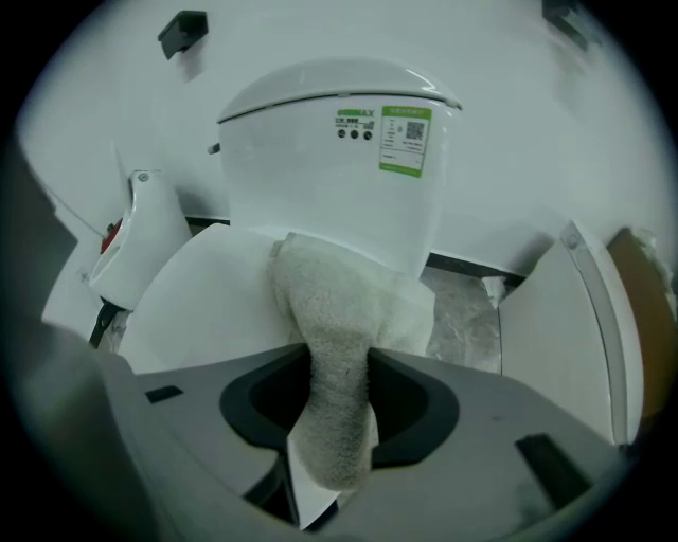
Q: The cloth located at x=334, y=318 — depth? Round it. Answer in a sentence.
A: The cloth located at x=334, y=318 lies at roughly 9cm from the camera.
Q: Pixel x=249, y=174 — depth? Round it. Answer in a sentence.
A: Pixel x=249, y=174 lies at roughly 24cm from the camera.
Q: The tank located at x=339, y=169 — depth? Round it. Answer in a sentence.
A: The tank located at x=339, y=169 lies at roughly 20cm from the camera.
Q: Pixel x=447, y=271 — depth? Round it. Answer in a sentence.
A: Pixel x=447, y=271 lies at roughly 69cm from the camera.
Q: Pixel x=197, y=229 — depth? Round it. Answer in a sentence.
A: Pixel x=197, y=229 lies at roughly 100cm from the camera.
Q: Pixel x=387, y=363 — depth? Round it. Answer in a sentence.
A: Pixel x=387, y=363 lies at roughly 7cm from the camera.
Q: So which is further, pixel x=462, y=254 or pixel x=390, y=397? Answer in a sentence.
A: Of the two, pixel x=462, y=254 and pixel x=390, y=397, the farther is pixel x=462, y=254.
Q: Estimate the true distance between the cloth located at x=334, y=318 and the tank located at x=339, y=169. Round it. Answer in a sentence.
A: Between the cloth located at x=334, y=318 and the tank located at x=339, y=169, the distance is 19cm.
